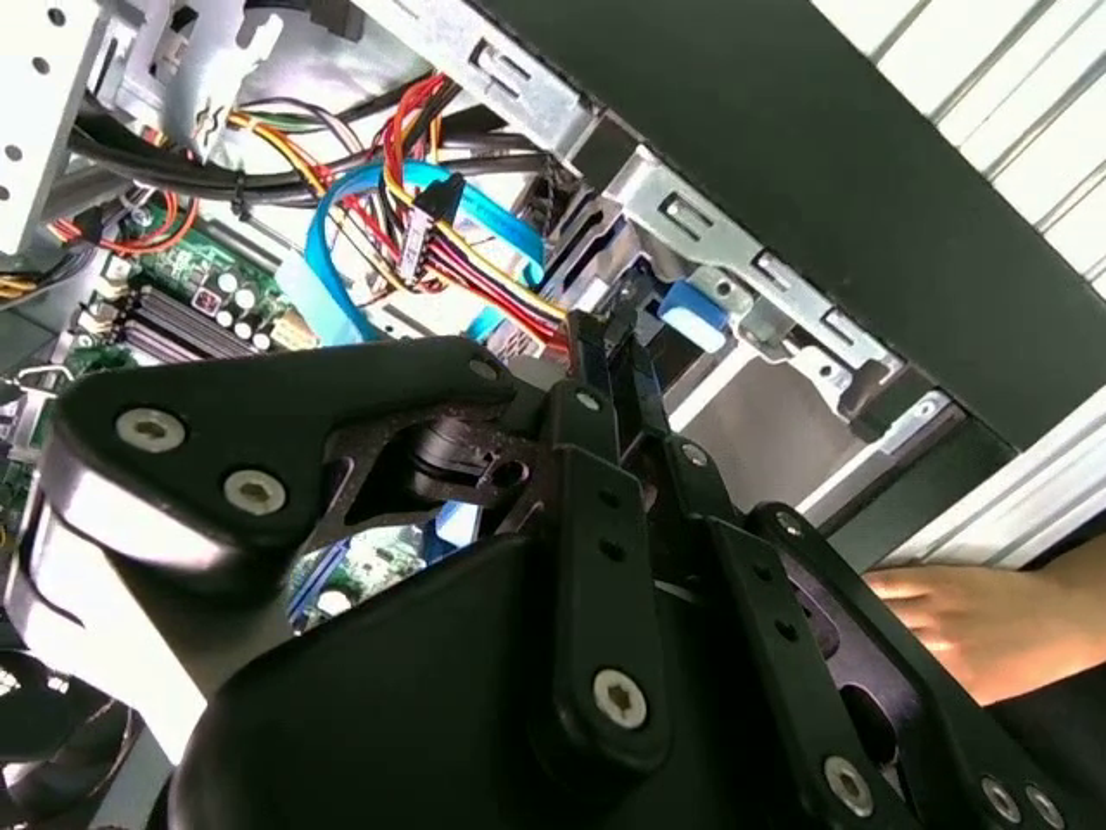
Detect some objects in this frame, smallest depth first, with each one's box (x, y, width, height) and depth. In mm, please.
1. blue ribbon cable: [304, 161, 240, 180]; 197 mm
2. black cable: [69, 124, 481, 82]; 222 mm
3. black cable: [439, 128, 95, 24]; 225 mm
4. green motherboard: [138, 227, 152, 100]; 303 mm

